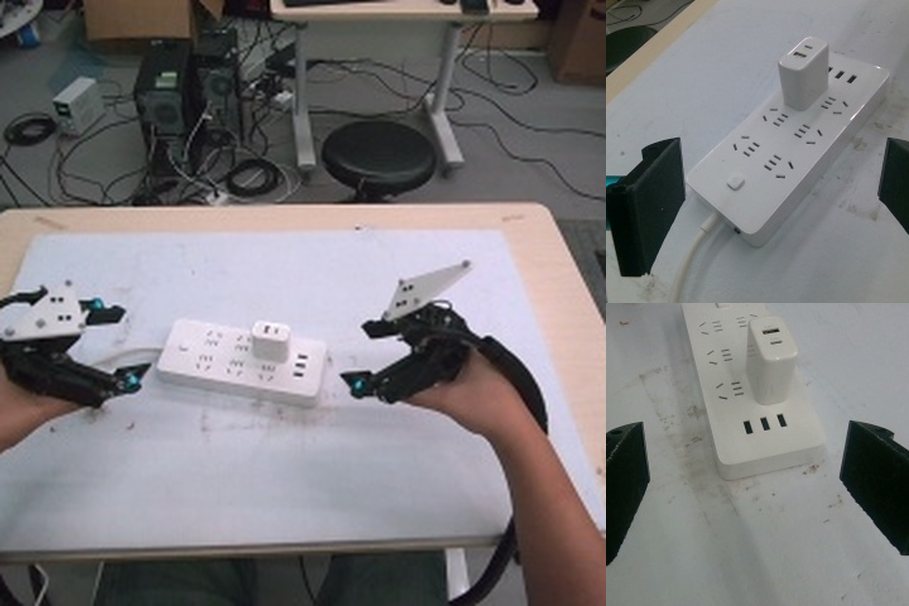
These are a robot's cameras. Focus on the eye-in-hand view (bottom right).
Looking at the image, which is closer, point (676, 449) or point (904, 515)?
point (904, 515)

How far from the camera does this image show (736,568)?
19.2cm

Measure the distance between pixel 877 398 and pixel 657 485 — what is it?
22.0cm

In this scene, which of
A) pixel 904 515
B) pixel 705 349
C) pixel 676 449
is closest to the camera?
pixel 904 515

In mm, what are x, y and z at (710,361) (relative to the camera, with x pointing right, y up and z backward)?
(-44, 85, -248)

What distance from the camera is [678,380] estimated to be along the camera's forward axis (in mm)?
271

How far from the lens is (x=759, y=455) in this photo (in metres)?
0.203

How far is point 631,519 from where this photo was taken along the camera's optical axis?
9.2cm

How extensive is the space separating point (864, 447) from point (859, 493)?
1.8 cm

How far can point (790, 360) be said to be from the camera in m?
0.192

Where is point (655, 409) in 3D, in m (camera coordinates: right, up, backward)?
(-0.098, 0.043, -0.253)

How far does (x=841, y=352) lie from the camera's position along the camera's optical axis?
0.304m

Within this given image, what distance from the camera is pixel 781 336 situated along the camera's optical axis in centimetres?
19.6

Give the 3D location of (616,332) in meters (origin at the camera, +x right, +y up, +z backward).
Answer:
(-0.164, 0.142, -0.300)

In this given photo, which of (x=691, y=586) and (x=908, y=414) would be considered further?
(x=908, y=414)

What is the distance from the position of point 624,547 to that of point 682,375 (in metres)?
0.173

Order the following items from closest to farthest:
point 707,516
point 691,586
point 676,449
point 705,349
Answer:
1. point 691,586
2. point 707,516
3. point 676,449
4. point 705,349

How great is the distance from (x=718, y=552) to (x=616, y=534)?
0.125 metres

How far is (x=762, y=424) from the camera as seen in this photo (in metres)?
0.217

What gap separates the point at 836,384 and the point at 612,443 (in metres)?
0.242

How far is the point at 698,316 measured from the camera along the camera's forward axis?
27.7cm

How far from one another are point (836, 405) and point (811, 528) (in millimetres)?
121

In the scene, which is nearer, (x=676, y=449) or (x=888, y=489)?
(x=888, y=489)
